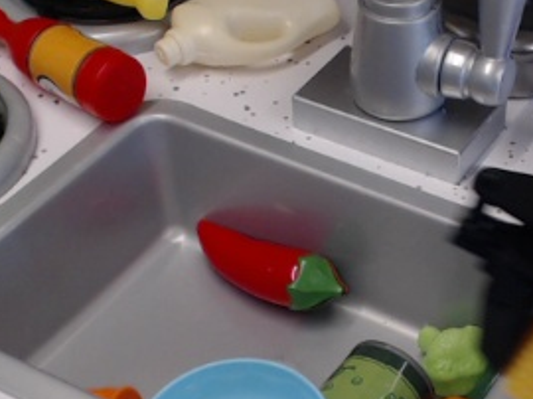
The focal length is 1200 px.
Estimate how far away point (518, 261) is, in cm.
37.7
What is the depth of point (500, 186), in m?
0.376
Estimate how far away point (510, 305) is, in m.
0.387
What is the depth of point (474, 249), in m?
0.392
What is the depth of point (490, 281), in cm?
38.5
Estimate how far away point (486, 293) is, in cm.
38.9
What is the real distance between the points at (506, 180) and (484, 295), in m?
0.038
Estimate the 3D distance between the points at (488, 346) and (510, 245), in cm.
4.1
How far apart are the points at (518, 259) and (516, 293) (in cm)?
1.2
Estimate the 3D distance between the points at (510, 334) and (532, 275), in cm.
2.7
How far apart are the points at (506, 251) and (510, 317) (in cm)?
2.4
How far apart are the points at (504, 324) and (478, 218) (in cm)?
3.6
